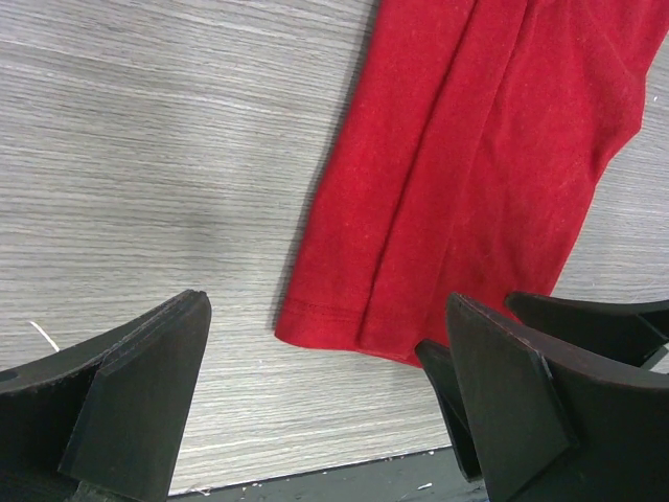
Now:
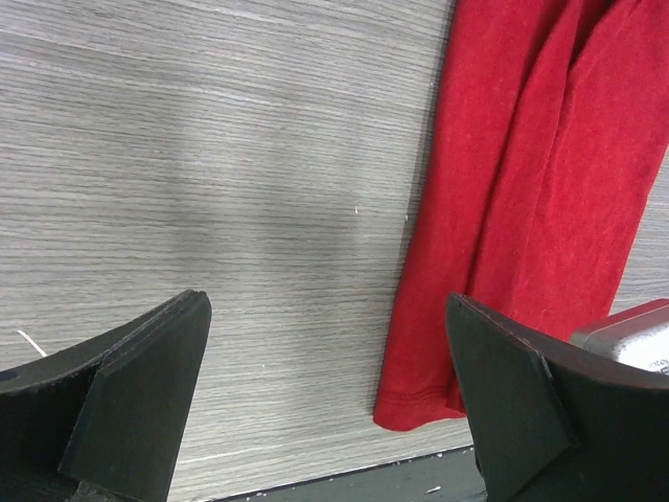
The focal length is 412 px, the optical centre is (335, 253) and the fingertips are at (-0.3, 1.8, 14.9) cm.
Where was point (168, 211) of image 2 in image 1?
[173, 212]
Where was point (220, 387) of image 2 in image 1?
[219, 380]
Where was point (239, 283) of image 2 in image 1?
[239, 282]
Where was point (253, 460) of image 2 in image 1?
[249, 451]
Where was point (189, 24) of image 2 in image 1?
[195, 38]
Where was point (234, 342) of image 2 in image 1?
[233, 337]
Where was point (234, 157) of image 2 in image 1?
[236, 162]
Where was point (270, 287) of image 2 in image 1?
[268, 285]
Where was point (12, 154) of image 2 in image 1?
[28, 157]
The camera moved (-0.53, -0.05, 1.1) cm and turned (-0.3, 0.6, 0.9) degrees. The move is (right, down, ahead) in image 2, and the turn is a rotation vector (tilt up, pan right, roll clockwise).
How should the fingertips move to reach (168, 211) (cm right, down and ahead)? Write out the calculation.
Same point in image 1: (173, 212)
Lens distortion: small
Without the rotation = (173, 212) rotated by (0.3, -0.6, -0.9) degrees = (167, 212)
Disparity in x = 167 - 168 = -1 px, too small to triangulate
Depth ≈ 19.3 cm
Right of the camera = (x - centre x) × depth / focal length = (168 - 335) × 19.3 / 412 = -7.8 cm
Down from the camera = (y - centre y) × depth / focal length = (211 - 253) × 19.3 / 412 = -2.0 cm
Offset = (right, down, depth) - fingertips = (-7.8, -2.0, 19.3) - (-0.3, 1.8, 14.9) = (-7.5, -3.8, 4.4) cm
Between the fingers? no
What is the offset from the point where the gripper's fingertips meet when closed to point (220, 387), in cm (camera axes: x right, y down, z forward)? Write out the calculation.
Same point in image 1: (219, 380)
Lens distortion: small
Without the rotation = (219, 380) rotated by (0.3, -0.6, -0.9) degrees = (217, 380)
Disparity in y = 380 - 387 = -7 px, too small to triangulate
Depth ≈ 22.3 cm
Right of the camera = (x - centre x) × depth / focal length = (220 - 335) × 22.3 / 412 = -6.2 cm
Down from the camera = (y - centre y) × depth / focal length = (387 - 253) × 22.3 / 412 = 7.3 cm
Offset = (right, down, depth) - fingertips = (-6.2, 7.3, 22.3) - (-0.3, 1.8, 14.9) = (-5.9, 5.5, 7.4) cm
Between the fingers? no
